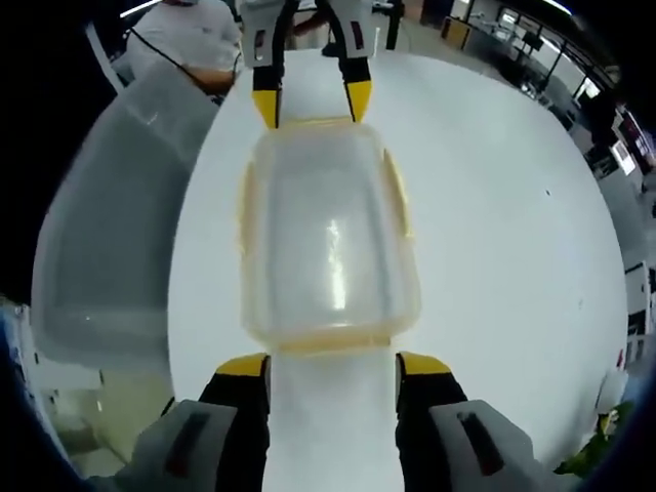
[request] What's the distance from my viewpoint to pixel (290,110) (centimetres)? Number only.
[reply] 27.9
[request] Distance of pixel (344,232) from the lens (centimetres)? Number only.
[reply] 21.5
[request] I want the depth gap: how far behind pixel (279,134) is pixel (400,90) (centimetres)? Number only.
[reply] 4.2
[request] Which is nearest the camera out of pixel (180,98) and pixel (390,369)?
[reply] pixel (390,369)
